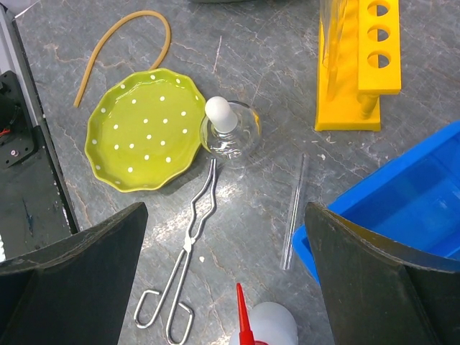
the white-capped flask seen at (228, 126) grasp width (millimeters) = 74
measured depth of the white-capped flask seen at (228, 126) (millimeters) = 317
the loose thin tube seen at (295, 212) vs the red-capped squeeze bottle seen at (270, 327) nearer camera = red-capped squeeze bottle
